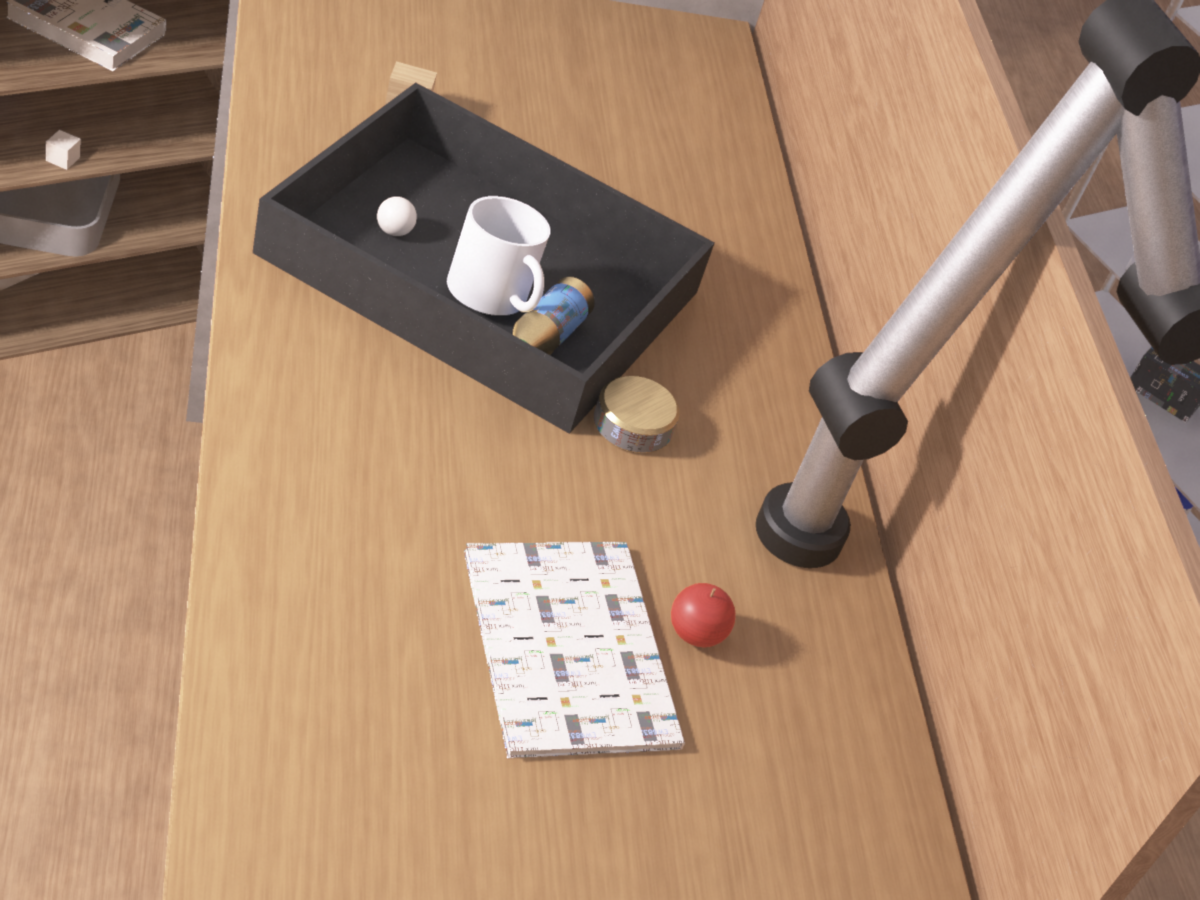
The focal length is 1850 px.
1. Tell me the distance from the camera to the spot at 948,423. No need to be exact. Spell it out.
One hundred seventy-eight centimetres
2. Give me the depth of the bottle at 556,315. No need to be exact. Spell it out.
One hundred ninety-four centimetres
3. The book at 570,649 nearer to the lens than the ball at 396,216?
Yes
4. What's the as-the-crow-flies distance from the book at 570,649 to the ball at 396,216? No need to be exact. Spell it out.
Fifty-eight centimetres
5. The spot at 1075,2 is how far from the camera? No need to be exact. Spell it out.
Four hundred seventy-one centimetres
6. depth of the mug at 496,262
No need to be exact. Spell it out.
One hundred ninety-two centimetres
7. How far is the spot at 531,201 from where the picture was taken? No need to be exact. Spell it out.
Two hundred thirteen centimetres
